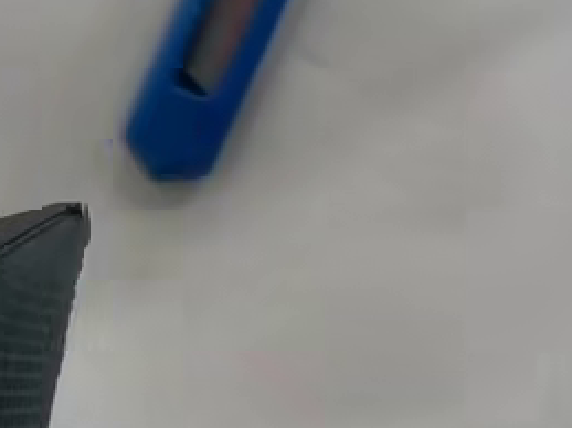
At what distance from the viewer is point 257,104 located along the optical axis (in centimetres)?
14.5

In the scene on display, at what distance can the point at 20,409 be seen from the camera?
0.083m

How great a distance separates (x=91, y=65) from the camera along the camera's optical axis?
0.136 metres

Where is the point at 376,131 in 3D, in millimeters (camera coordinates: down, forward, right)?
(-14, 150, 16)

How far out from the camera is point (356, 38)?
0.151 m

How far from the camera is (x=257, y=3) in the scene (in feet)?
0.468

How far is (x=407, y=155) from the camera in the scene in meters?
0.150

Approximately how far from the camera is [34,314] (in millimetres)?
86

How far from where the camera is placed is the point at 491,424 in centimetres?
13.8

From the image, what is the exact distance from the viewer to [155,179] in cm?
13.6
